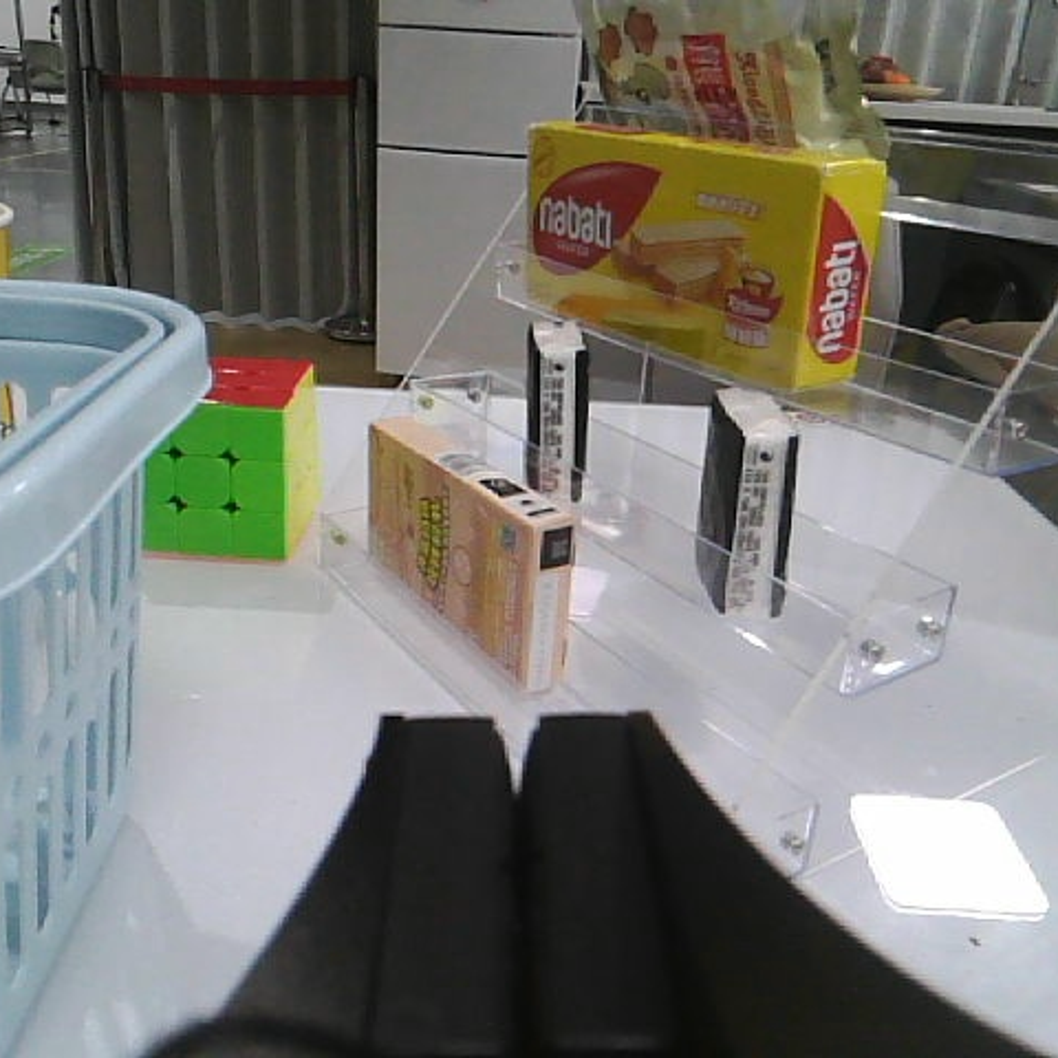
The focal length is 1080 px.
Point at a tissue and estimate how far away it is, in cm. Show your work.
Position in the image: (750, 508)
Edges: (736, 613), (756, 393)
Span in pixels = sqrt((756 - 736)^2 + (613 - 393)^2) = 221 px
Real span: about 8.3 cm
Distance = focal length * real span / span in pixels = 1080 * 8.3 / 221 = 40.6 cm
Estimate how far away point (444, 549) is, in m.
0.53
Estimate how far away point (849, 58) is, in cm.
46.5
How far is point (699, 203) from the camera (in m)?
0.47
